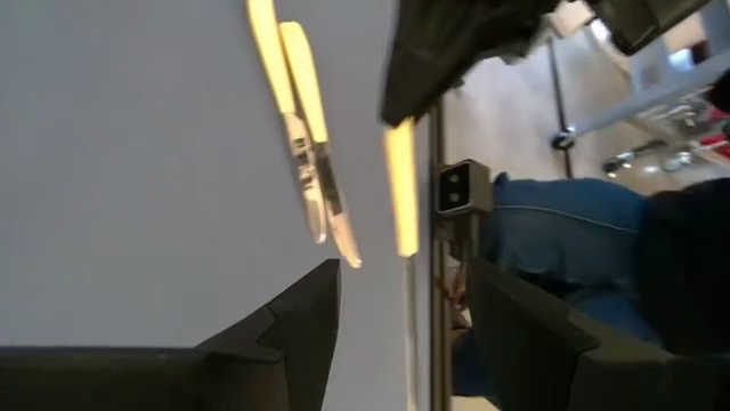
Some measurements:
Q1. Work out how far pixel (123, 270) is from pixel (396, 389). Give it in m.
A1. 0.217 m

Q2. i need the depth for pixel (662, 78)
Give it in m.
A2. 1.677 m

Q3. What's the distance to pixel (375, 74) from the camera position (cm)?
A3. 36.5 cm

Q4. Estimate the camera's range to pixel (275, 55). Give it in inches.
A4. 11.8 in

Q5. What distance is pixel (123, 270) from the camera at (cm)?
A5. 21.9 cm

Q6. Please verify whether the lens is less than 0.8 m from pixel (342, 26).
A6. Yes

